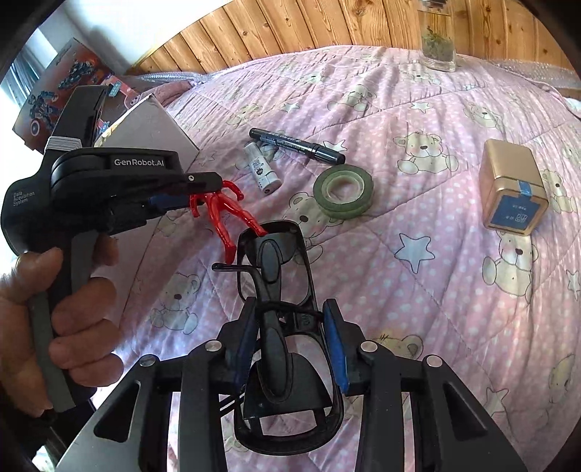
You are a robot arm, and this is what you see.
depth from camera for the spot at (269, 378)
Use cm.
8.7 cm.

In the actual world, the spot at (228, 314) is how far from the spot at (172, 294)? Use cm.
7.1 cm.

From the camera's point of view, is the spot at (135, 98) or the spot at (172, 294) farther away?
The spot at (135, 98).

